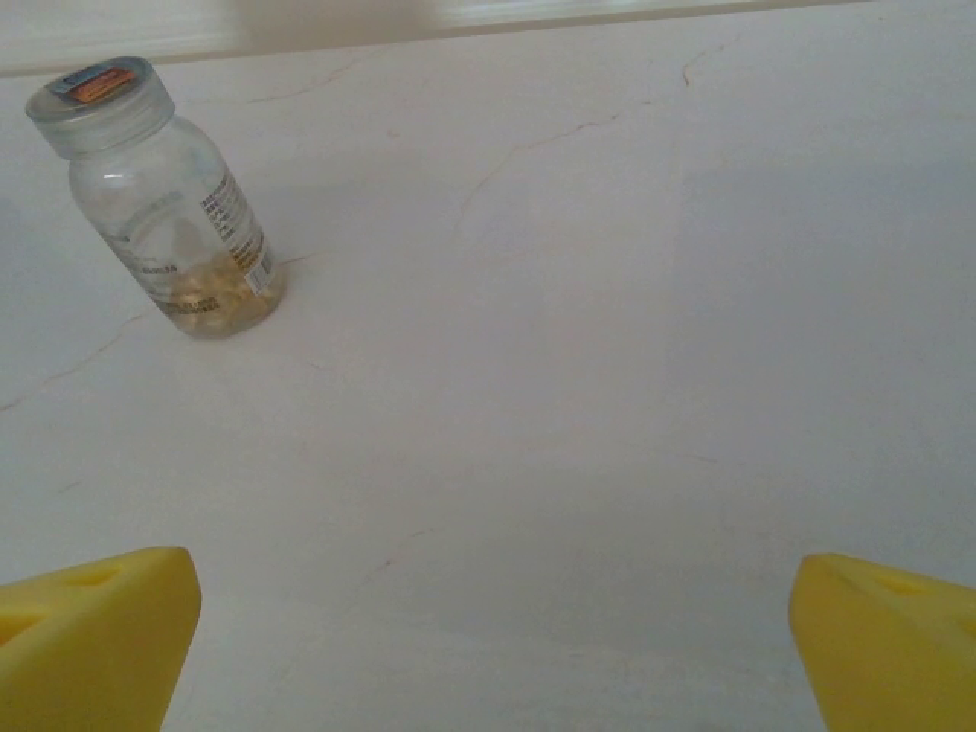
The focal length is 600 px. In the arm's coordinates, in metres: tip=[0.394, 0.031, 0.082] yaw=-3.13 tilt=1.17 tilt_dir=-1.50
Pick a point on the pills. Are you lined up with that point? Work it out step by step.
Pills: pixel (223, 298)
Going straight down, the gripper lands at: (532, 685)
Gap right in the picture: about -0.112 m
Gap up in the picture: about 0.134 m
Picture right, in the arm's axes = (cos(yaw), sin(yaw)) = (cos(-3.13), sin(-3.13)) = (-1.000, -0.012)
Picture up, in the arm's axes = (-sin(yaw), cos(yaw)) = (0.012, -1.000)
Move = gap right * picture right + gap up * picture up = -0.112 * (-1.000, -0.012) + 0.134 * (0.012, -1.000) = (0.114, -0.133) m
New position = tip + move = (0.394, 0.031) + (0.114, -0.133) = (0.508, -0.102) m
Distance to move = sqrt(0.114^2 + (-0.133)^2) = 0.175 m
Lined up (within 0.02 m)? 0.175 >= 0.02, so no
